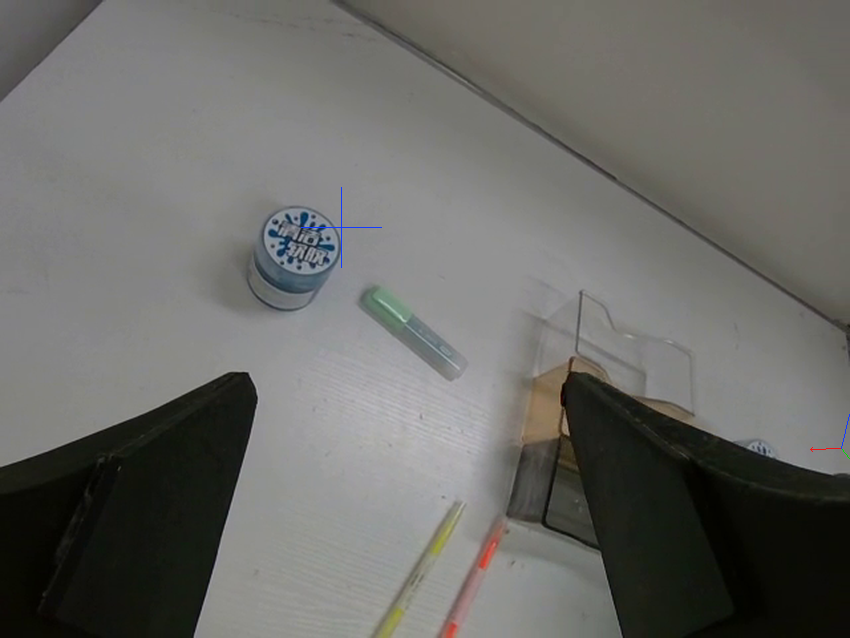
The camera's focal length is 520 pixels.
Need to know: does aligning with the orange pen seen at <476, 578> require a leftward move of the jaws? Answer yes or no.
No
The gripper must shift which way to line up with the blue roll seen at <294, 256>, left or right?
Left
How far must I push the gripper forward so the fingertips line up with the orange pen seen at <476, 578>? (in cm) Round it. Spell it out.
Three centimetres
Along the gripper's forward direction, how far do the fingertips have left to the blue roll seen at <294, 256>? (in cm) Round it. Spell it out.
Twenty-one centimetres
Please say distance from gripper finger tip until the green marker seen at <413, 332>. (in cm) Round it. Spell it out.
Thirty-four centimetres
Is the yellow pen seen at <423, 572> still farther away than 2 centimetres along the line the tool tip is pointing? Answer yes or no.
Yes
